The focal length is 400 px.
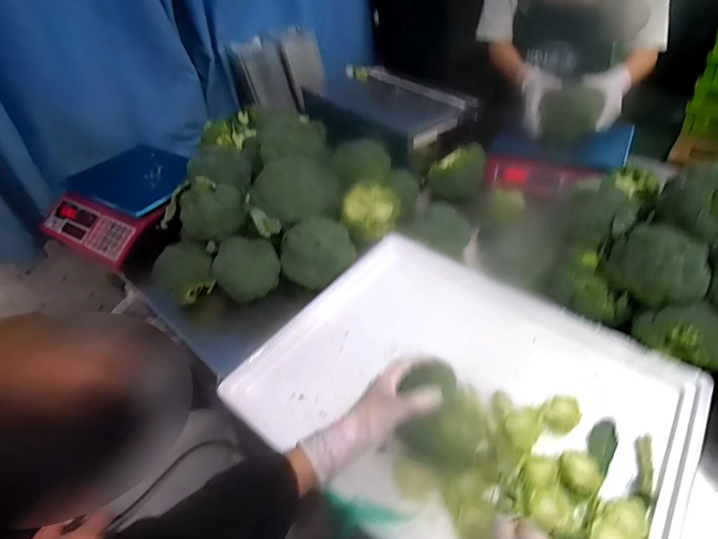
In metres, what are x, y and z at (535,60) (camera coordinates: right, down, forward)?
(0.499, -0.587, 1.090)

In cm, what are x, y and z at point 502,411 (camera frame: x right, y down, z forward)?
(19.1, 18.8, 51.6)

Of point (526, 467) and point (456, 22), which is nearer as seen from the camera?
point (526, 467)

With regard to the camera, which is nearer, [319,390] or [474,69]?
[319,390]

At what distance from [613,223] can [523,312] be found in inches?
7.92

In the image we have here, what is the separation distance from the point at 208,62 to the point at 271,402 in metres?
1.120

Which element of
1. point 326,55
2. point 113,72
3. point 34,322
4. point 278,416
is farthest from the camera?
point 326,55

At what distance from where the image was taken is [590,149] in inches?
34.85

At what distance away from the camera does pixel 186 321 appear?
2.707 ft

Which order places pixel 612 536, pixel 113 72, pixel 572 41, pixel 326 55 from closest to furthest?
pixel 612 536, pixel 572 41, pixel 113 72, pixel 326 55

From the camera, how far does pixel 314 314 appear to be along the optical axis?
2.221 ft

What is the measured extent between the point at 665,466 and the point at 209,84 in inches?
56.51

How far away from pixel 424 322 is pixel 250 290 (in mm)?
323

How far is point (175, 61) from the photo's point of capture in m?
1.220

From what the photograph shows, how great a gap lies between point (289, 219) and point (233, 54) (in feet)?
2.689

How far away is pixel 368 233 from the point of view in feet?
2.803

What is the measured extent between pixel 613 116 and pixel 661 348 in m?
0.583

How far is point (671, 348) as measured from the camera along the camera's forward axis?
546mm

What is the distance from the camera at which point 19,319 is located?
1.335m

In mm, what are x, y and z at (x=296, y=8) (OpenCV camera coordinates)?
(-206, -881, 1386)

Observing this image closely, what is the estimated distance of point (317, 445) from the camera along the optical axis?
42.2 centimetres

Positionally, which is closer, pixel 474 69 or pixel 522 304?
pixel 522 304

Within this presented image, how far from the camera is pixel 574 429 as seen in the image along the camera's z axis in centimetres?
49.6
